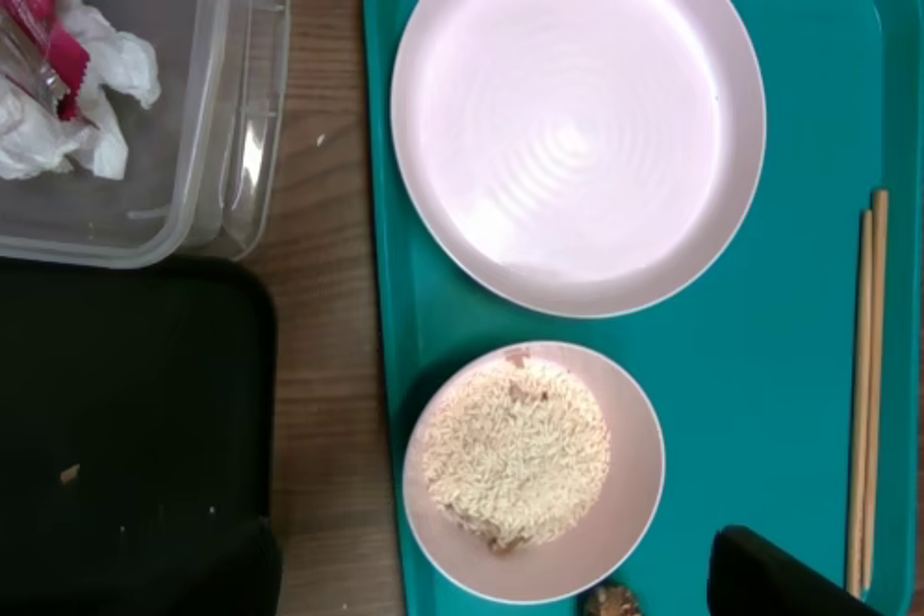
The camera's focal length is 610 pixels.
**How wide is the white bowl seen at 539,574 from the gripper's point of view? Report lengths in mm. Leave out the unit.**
119

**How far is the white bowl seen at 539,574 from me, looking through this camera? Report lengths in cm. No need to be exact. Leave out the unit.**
29

